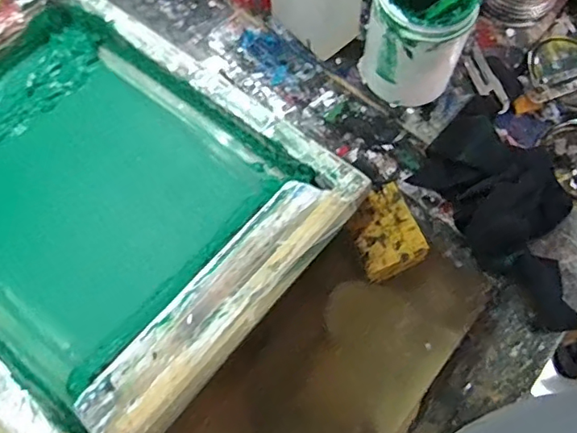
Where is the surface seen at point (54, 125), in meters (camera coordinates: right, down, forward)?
(-0.258, -0.104, 0.621)

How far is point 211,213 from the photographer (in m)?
0.56

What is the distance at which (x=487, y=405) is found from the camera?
0.50 metres

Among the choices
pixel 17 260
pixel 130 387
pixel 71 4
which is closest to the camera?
pixel 130 387

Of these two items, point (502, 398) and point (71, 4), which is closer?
point (502, 398)

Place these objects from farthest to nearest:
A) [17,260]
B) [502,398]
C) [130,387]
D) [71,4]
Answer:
[71,4], [17,260], [502,398], [130,387]

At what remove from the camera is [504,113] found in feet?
1.94

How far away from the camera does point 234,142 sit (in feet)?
1.91

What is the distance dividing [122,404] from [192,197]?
218 millimetres

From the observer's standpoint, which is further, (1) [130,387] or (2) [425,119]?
(2) [425,119]

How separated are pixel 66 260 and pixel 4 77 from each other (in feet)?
0.75

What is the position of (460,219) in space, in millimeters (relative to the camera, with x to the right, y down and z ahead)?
(189, 3, 559)

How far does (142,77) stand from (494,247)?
440 mm

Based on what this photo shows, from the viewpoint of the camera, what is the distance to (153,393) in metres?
0.42

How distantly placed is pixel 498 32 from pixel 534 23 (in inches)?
1.95

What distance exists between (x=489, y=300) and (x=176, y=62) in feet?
1.38

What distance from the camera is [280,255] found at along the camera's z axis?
45.1 cm

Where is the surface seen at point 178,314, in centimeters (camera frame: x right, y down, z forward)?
(-9.2, 8.4, 47.2)

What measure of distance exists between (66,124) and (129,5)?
0.585 feet

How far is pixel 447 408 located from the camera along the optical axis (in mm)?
503

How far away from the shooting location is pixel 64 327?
521 mm

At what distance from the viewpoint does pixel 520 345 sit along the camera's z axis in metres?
0.52

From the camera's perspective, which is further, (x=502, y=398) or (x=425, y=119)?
(x=425, y=119)
